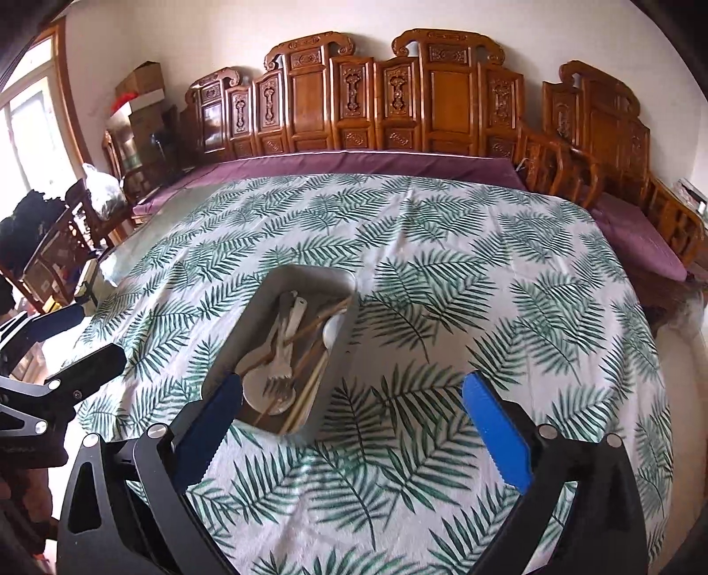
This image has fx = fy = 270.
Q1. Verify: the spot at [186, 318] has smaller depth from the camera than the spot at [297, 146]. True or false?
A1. true

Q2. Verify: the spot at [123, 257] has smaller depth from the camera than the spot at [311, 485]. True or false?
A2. false

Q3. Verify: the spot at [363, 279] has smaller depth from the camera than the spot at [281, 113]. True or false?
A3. true

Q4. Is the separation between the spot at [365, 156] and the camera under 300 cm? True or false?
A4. true

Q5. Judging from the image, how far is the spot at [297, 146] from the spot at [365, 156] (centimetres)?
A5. around 44.5 cm

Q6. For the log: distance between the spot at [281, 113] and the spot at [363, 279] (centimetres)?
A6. around 132.6 cm

